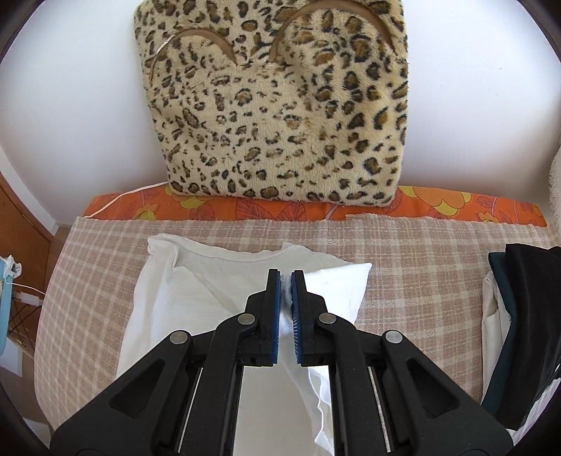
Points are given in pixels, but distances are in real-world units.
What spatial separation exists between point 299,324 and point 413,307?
0.596ft

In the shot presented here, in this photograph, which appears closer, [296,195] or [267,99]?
[267,99]

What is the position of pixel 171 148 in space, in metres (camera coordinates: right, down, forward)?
(-0.170, -0.114, 0.294)

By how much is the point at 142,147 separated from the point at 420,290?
0.550 meters

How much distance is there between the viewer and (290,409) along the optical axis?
0.473 feet

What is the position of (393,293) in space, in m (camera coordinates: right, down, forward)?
(0.122, 0.077, 0.203)

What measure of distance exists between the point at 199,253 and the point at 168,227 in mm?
88

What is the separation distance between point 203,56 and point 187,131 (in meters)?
0.112

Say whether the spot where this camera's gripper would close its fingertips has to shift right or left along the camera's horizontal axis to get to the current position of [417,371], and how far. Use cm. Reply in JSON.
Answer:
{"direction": "right", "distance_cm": 4.4}

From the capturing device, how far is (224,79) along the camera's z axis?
0.221 meters

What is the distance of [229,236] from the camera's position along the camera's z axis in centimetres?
27.7

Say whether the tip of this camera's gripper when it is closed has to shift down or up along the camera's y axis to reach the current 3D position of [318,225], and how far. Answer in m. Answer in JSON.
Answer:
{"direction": "up", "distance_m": 0.032}

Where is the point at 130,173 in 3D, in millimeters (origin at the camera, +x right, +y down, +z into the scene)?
(-384, -124, 447)

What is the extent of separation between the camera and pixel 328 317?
7.7 cm

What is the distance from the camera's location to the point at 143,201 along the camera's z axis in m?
0.363

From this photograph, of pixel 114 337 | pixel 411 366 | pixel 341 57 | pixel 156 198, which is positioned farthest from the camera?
pixel 156 198

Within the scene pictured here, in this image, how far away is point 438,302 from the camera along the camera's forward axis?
0.184 metres

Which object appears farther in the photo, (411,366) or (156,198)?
(156,198)

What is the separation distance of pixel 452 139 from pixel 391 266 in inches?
10.54

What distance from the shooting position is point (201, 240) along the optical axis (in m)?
0.281

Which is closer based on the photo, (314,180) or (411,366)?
(411,366)

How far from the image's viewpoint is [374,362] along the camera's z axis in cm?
6.1

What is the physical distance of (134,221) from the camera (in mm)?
326

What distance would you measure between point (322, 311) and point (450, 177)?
41.8 cm

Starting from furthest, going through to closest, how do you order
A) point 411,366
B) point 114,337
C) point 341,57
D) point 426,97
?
1. point 426,97
2. point 114,337
3. point 341,57
4. point 411,366

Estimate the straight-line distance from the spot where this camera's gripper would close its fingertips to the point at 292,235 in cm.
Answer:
14.0

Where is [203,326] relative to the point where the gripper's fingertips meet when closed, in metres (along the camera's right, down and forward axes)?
(-0.085, 0.076, 0.075)
